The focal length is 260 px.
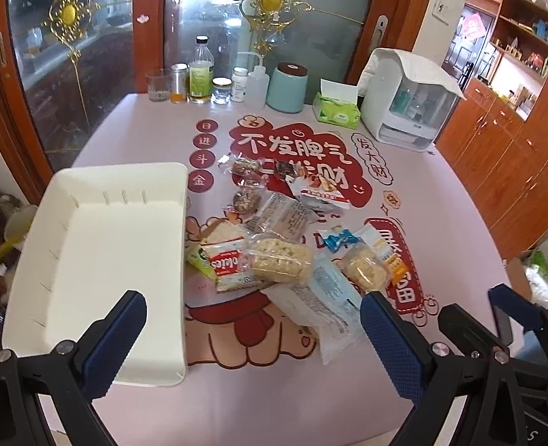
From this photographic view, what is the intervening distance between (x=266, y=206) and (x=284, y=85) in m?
0.42

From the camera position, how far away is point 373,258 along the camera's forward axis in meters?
0.41

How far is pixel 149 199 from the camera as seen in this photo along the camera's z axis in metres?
0.41

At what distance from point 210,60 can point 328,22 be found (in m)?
0.38

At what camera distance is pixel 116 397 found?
22.5cm

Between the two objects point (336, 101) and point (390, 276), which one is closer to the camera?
point (390, 276)

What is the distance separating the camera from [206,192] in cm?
46.4

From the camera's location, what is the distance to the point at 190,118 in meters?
0.61

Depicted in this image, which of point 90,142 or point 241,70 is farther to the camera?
point 241,70

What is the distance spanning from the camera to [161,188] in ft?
1.31

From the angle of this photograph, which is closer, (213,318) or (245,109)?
(213,318)

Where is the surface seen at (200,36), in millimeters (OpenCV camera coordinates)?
(-203, -551, 582)

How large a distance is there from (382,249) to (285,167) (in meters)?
0.25

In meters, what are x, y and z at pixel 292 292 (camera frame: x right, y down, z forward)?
(0.026, 0.095, 0.341)

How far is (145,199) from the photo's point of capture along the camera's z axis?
1.335 feet

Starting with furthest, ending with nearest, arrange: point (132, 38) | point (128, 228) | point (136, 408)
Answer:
point (132, 38), point (128, 228), point (136, 408)

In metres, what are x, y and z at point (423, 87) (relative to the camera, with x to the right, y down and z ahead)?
(0.440, -0.383, 0.569)

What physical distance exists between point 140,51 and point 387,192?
31.32 inches

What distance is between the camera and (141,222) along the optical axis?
391mm

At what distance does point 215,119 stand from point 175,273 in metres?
0.44

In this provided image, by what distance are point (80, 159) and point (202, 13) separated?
20.61 inches

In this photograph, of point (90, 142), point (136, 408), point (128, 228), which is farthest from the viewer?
point (90, 142)

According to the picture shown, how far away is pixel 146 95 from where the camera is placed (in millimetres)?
657
